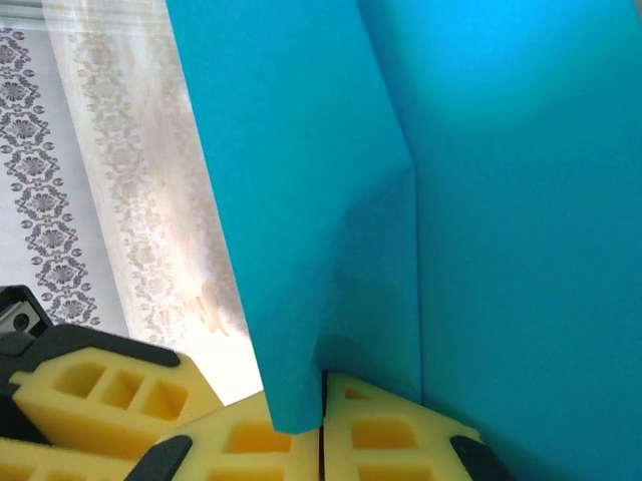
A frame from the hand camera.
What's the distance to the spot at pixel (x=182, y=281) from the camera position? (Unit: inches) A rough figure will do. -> 9
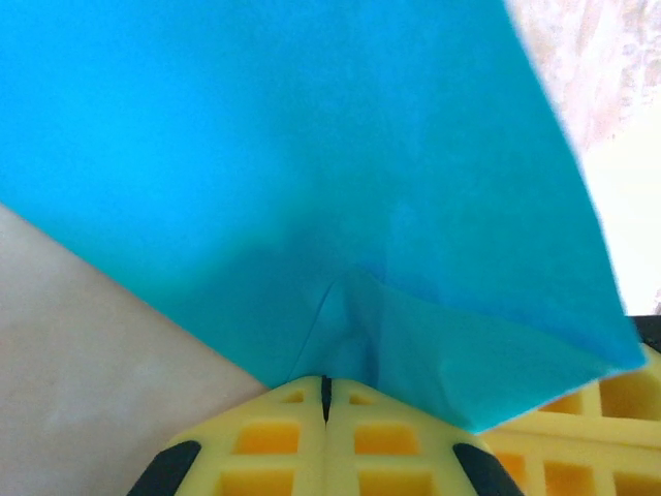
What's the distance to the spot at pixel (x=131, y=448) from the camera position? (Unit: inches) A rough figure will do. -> 3
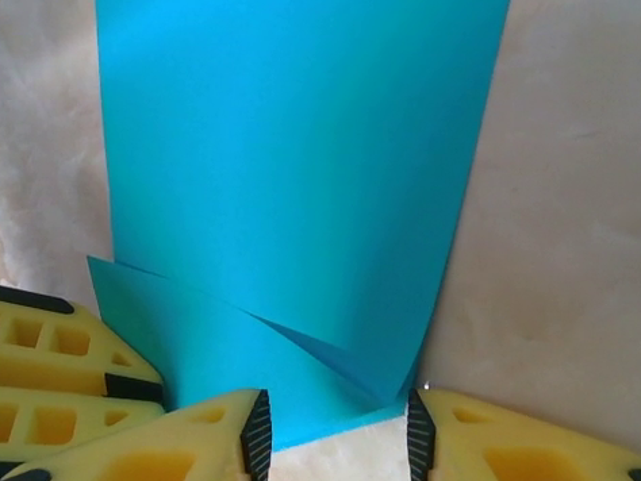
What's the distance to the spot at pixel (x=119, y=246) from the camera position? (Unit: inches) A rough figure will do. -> 6
